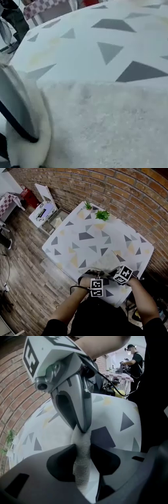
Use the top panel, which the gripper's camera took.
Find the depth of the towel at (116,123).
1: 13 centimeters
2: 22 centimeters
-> 1
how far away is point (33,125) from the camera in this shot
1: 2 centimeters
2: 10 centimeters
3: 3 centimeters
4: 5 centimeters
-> 2
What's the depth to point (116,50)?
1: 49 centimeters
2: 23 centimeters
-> 2
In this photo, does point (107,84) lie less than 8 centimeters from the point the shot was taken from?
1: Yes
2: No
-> 2
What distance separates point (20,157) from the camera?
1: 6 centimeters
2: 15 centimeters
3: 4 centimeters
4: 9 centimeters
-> 4
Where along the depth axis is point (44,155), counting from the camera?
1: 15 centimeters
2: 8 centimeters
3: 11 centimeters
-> 3
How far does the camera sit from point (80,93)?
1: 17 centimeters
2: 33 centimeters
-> 1
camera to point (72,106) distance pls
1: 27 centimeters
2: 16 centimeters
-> 2
